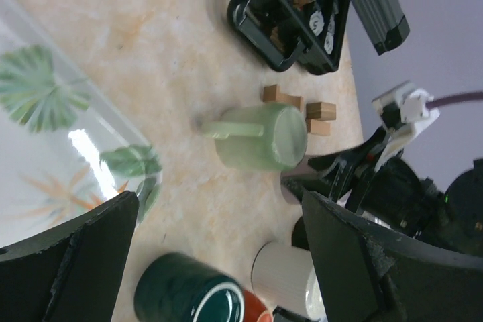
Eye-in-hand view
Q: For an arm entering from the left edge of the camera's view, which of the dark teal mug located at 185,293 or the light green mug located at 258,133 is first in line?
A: the dark teal mug
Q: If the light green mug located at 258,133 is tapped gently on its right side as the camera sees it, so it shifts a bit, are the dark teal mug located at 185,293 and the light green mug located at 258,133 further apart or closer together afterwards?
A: closer together
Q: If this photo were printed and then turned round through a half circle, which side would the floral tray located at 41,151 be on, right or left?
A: right
